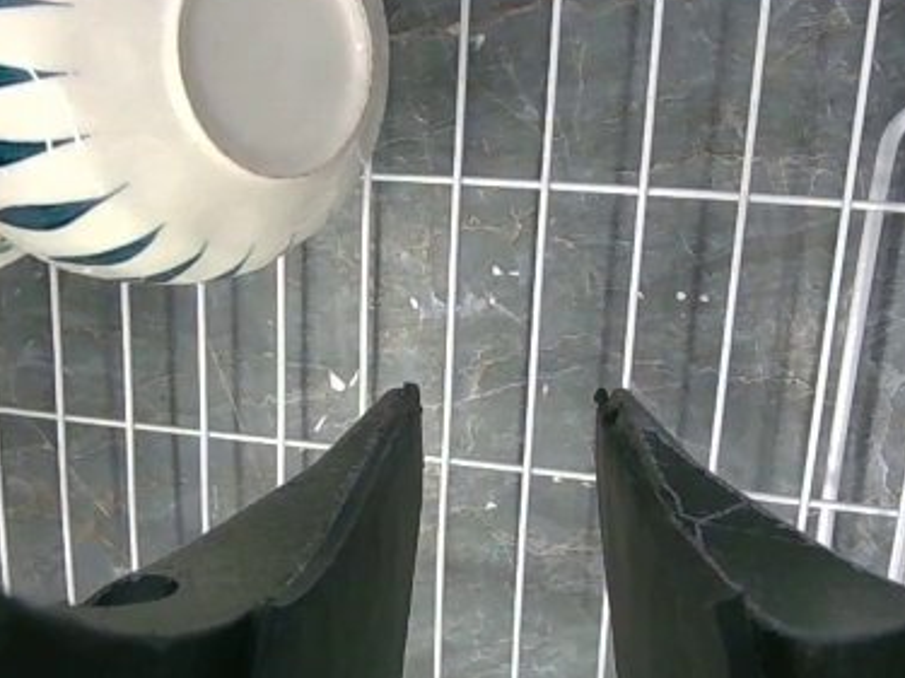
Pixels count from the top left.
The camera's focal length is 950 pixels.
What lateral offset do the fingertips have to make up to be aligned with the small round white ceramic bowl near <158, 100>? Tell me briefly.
Just about 6.9cm left.
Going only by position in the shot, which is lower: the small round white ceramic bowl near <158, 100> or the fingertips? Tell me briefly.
In the shot, the fingertips appear lower than the small round white ceramic bowl near <158, 100>.
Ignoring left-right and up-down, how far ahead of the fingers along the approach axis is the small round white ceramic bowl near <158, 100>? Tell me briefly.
6.8cm forward.
